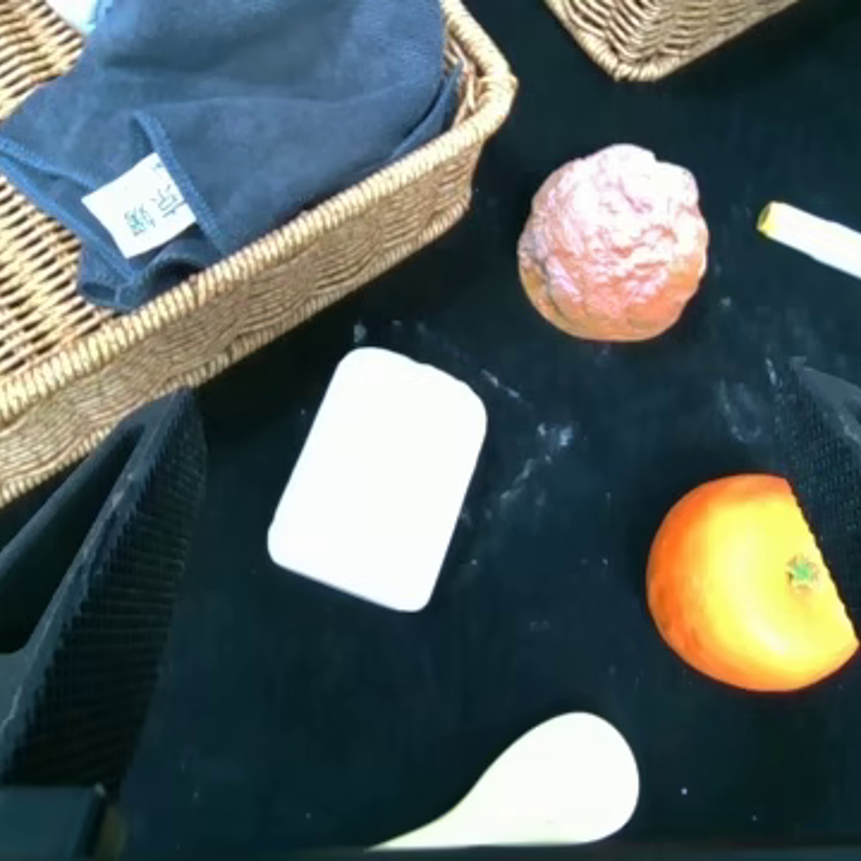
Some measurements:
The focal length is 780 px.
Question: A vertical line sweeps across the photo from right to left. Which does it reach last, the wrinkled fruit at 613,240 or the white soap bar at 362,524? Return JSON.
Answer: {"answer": "the white soap bar"}

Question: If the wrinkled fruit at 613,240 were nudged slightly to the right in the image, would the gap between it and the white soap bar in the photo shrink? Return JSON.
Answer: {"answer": "no"}

